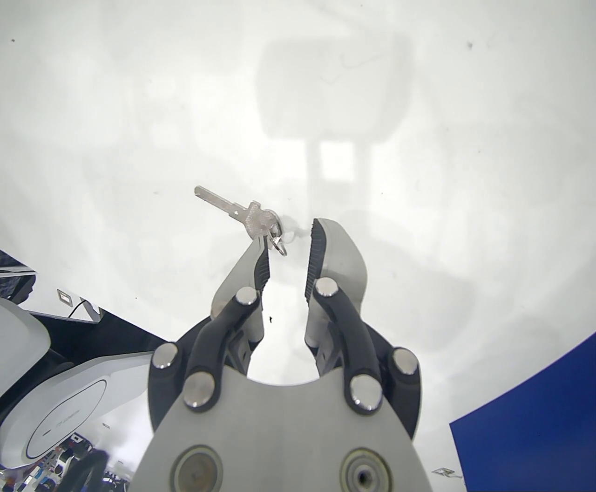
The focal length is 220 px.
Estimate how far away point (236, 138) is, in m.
0.130
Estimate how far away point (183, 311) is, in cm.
21.1
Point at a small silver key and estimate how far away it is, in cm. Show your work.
Location: (259, 222)
Endpoints: (197, 186), (280, 236)
Size in the image = √((280 − 197)² + (236 − 186)²) = 97 px
Actual size ≈ 6.5 cm
Distance from the camera = focal length × actual size / size in the image = 220 × 6.5 / 97 = 14.7 cm
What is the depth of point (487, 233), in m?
0.126
